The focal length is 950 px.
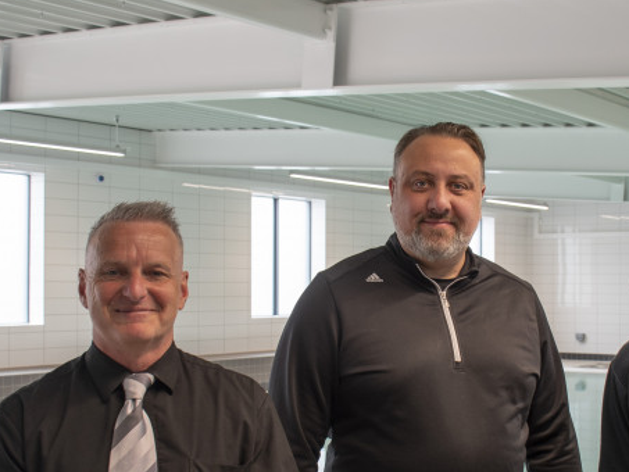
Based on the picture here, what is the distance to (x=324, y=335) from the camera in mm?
2068

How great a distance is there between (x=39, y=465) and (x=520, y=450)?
3.46 feet

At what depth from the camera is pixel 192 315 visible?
13.9m

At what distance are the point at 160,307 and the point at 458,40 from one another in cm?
406

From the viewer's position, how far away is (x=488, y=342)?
2116mm

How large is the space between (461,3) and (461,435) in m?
3.91

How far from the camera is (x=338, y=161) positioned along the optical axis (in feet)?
35.4

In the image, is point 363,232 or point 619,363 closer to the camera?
point 619,363

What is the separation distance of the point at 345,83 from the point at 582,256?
16532mm

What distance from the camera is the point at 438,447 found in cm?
200

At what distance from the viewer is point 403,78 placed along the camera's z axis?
5602 mm

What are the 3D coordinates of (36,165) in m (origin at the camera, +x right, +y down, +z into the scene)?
(-3.45, -0.87, 12.22)

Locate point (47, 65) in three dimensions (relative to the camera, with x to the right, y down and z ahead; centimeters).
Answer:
(-196, -126, 727)

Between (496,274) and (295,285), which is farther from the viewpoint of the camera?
(295,285)

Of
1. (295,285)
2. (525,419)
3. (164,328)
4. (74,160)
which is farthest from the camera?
(295,285)

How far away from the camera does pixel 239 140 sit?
39.3ft

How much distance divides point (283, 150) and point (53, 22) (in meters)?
4.76

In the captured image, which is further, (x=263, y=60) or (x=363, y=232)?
(x=363, y=232)

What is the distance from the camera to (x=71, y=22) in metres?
6.82

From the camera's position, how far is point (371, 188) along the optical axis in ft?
56.3

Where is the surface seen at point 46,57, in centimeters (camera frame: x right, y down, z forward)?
(-197, -132, 728)

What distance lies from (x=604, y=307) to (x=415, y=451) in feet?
65.2

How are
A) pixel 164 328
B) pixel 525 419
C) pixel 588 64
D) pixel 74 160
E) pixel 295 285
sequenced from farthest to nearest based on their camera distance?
pixel 295 285 > pixel 74 160 > pixel 588 64 > pixel 525 419 > pixel 164 328
